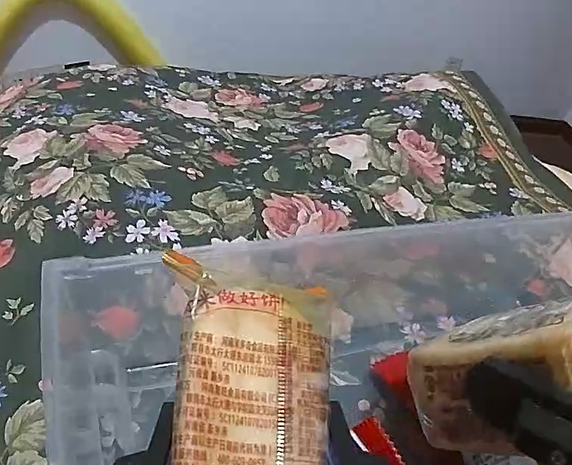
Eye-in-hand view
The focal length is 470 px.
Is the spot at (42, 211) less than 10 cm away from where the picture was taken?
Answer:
no
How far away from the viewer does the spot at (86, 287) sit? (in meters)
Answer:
0.138
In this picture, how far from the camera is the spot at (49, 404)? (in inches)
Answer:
4.2
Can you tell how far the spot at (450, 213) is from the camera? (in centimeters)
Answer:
34.8
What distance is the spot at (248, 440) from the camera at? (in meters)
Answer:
0.085
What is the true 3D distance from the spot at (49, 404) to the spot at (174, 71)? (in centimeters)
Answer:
47.8
